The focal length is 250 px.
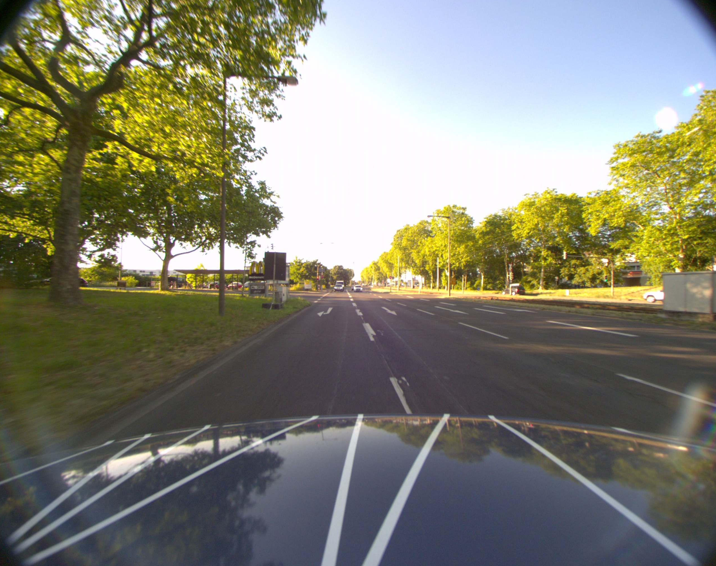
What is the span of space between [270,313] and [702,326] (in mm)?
16613

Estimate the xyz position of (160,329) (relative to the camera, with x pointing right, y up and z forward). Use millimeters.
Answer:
(-5562, -1318, 7198)

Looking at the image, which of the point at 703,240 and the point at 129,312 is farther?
the point at 703,240

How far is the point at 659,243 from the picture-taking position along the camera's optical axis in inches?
1159

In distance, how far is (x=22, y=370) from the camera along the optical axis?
159 inches

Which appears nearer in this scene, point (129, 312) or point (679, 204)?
point (129, 312)

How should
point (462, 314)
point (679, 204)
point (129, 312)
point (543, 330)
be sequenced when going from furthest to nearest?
point (679, 204), point (462, 314), point (543, 330), point (129, 312)

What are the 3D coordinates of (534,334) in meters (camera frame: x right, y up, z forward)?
(6.19, -1.79, 8.81)

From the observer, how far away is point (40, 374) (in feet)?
13.2

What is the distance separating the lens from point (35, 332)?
5602mm

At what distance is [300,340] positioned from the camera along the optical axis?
7889 millimetres

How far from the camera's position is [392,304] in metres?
22.3

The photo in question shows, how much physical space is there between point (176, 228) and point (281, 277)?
39.4 feet

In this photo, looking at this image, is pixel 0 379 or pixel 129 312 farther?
pixel 129 312

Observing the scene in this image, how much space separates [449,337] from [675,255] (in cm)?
3995

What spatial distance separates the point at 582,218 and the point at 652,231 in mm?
16705

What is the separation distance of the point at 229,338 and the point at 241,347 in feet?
3.39

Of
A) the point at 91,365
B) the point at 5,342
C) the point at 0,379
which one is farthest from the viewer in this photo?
the point at 5,342

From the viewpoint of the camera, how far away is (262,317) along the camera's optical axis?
1169cm

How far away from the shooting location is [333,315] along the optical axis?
14207 mm

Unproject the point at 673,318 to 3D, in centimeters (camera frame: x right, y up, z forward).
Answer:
(1189, -134, 944)

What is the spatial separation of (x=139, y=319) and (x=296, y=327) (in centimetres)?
487

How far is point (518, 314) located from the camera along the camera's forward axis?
14.5 m
